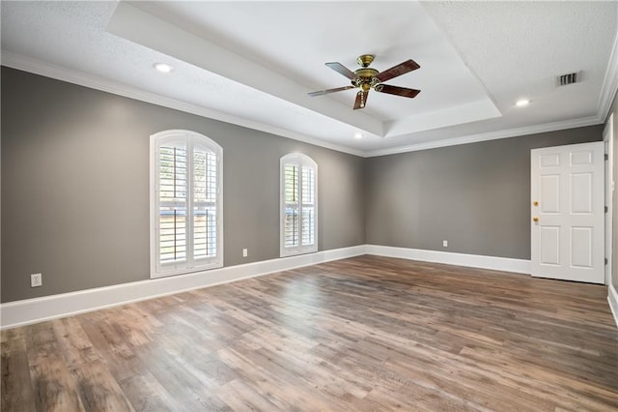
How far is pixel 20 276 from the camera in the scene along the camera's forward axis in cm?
295

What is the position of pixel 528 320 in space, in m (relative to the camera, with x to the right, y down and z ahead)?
(2.29, 1.19, 3.04)

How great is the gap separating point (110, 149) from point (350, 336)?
11.3ft

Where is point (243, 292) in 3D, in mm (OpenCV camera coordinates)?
(-913, 1210, 4094)

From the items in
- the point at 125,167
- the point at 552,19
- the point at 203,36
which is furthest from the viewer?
the point at 125,167

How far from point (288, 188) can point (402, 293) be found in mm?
2853

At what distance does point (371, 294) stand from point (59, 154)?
407 centimetres

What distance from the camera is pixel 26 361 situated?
2248 mm

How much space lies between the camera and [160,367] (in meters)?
2.16

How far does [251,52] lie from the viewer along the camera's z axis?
3.31m

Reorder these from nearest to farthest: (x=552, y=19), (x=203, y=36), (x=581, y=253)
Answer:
(x=552, y=19), (x=203, y=36), (x=581, y=253)

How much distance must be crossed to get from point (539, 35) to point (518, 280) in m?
3.75

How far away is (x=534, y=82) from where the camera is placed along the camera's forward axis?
3465 mm

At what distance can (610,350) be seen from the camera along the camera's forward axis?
2.38 metres

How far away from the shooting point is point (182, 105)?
4.14m

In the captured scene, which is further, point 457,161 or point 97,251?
point 457,161

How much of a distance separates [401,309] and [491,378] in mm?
1388

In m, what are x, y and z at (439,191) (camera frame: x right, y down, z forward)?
(2.85, -0.33, 6.36)

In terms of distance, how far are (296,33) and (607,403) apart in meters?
3.65

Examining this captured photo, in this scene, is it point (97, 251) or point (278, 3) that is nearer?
point (278, 3)

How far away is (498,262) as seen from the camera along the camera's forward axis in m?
5.57

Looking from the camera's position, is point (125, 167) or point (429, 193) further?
point (429, 193)

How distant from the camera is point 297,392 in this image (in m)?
1.86
